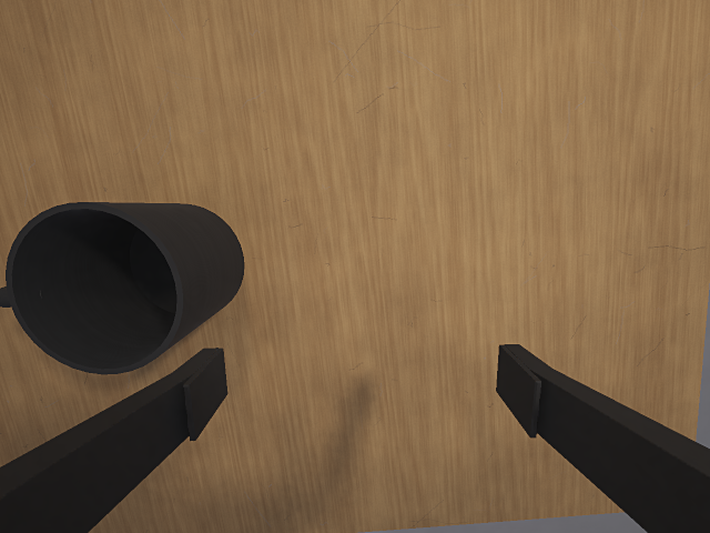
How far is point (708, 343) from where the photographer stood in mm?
890

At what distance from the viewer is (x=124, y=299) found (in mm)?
222

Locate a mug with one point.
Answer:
[119, 280]

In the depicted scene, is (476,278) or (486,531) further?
(486,531)

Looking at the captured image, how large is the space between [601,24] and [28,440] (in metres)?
0.52

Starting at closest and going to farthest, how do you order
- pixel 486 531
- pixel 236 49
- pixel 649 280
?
pixel 236 49 → pixel 649 280 → pixel 486 531

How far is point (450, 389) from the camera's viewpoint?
25.6 cm

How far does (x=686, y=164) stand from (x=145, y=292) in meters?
0.39

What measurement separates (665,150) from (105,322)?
0.38m

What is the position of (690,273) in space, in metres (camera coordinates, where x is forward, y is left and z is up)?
(0.238, -0.241, -0.005)

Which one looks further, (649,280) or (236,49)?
(649,280)

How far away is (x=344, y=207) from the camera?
0.762 ft

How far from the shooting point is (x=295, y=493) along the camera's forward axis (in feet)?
0.90

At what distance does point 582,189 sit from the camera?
0.749 feet

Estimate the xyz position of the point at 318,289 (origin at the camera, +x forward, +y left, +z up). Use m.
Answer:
(0.243, 0.026, -0.017)

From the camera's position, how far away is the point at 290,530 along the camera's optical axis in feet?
0.92

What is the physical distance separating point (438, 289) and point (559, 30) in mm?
183

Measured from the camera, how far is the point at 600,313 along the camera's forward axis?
0.24 m
